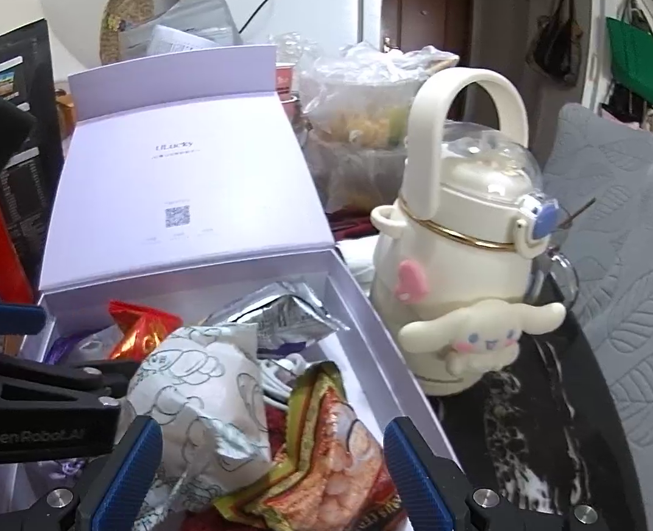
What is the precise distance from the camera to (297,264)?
0.272 m

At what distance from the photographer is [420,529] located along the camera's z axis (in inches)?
3.00

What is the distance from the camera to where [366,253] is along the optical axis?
12.93 inches

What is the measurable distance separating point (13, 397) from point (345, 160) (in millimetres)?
382

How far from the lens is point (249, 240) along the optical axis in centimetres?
26.3

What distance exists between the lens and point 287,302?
0.226 metres

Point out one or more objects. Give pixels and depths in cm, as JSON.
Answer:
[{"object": "white printed bread bag", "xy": [201, 391], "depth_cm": 12.5}, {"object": "cream character bottle", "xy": [457, 244], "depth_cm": 17.5}, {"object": "orange-and-green snack packet", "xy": [330, 470], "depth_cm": 11.9}]

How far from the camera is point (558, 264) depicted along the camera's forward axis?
243 millimetres

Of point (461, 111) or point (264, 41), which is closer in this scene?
point (264, 41)

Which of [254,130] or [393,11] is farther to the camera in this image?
[393,11]

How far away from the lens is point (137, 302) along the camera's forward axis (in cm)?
24.3

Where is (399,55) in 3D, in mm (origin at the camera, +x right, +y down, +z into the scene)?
(88, -237, 372)

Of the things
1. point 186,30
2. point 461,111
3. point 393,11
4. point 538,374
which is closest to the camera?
point 538,374

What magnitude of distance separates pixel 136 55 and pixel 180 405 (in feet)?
1.904

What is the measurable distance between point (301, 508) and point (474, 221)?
0.468 ft

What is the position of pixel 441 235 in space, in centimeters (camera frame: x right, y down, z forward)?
(5.7, -1.6, 17.8)

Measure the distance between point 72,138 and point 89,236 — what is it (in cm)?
14.8

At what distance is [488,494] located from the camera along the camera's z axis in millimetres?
72
